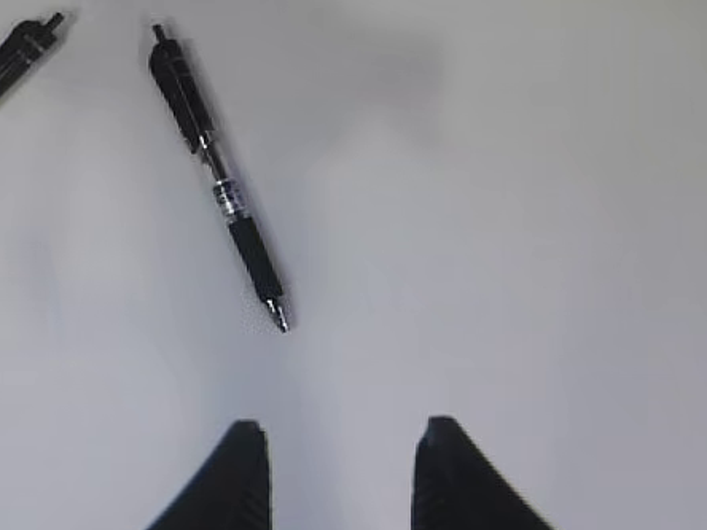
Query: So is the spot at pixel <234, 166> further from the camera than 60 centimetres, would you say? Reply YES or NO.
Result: NO
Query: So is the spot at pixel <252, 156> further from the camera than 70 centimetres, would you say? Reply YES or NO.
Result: NO
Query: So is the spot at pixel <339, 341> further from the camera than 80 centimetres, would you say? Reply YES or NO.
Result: NO
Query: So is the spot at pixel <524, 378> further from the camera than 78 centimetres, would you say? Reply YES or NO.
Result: NO
